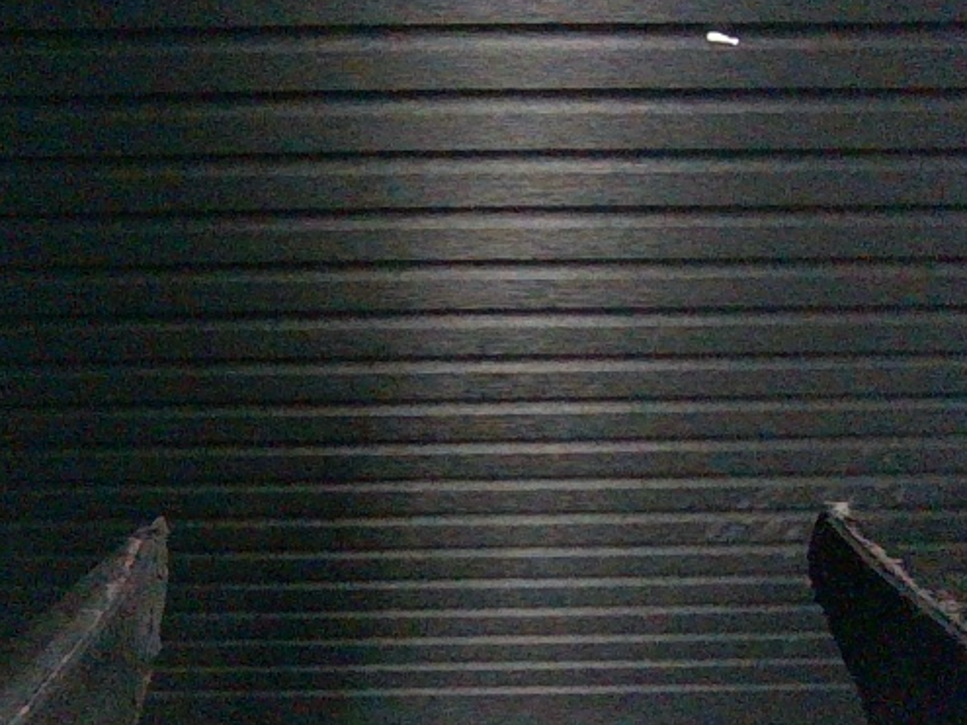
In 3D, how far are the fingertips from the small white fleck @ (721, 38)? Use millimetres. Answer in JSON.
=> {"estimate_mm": 242}
